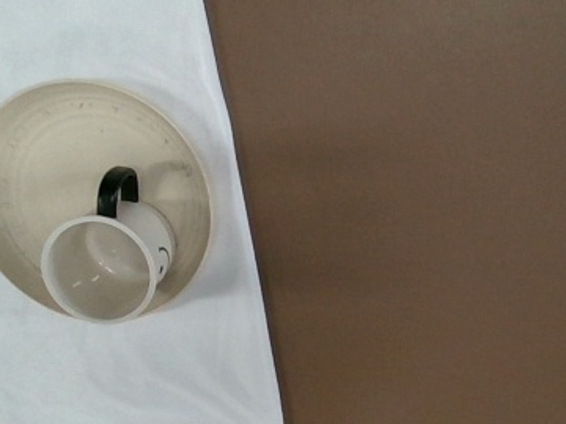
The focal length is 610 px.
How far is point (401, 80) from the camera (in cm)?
53.5
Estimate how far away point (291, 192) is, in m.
0.572
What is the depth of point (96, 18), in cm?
52.8
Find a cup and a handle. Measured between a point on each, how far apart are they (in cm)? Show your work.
Cup: at (104, 263), depth ≈ 60.0 cm
Handle: at (118, 186), depth ≈ 51.4 cm
Difference across the image ≈ 7.8 cm
Depth difference = 60.0 − 51.4 = 8.6 cm
Straight-line distance = √(difference across the image² + depth difference²) = √(7.8² + 8.6²) = 11.6 cm
